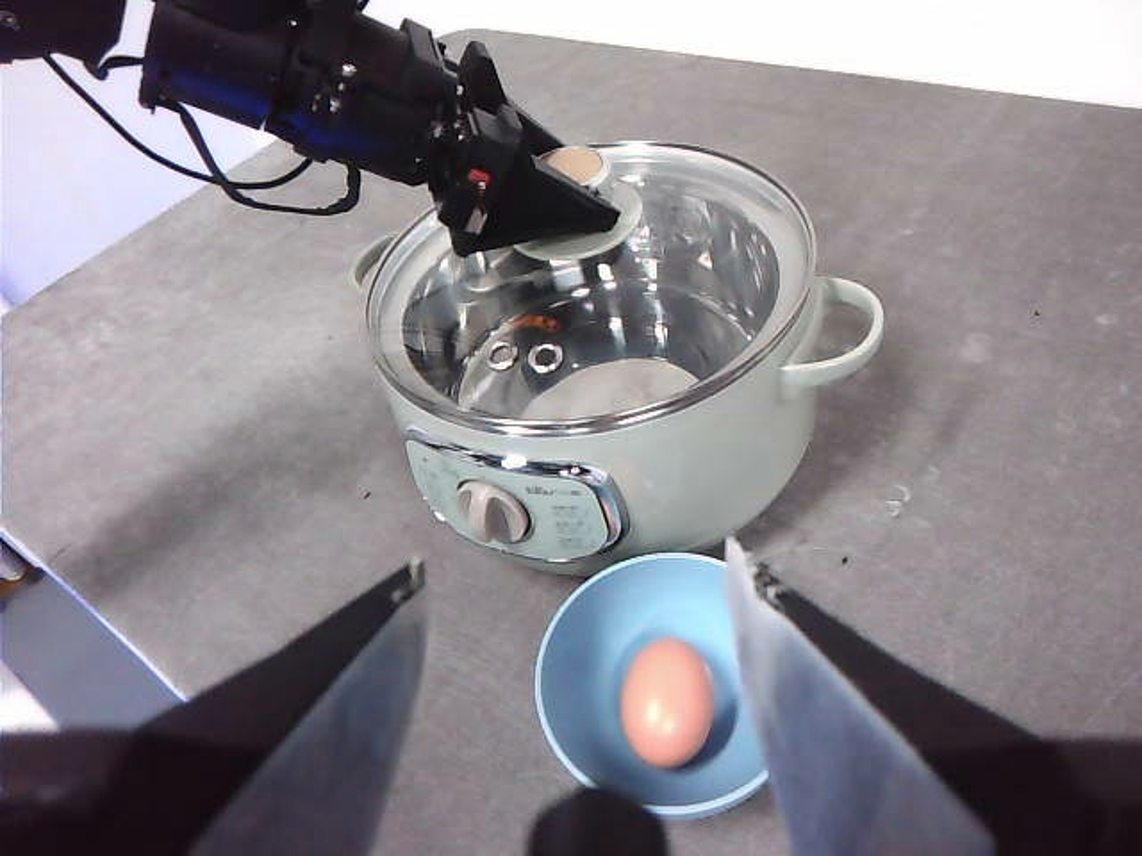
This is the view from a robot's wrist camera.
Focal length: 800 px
Prompt: For my lab report, what is the width of the brown egg?
Response: 4.4 cm

Prompt: the depth at the plate?
Response: 38.9 cm

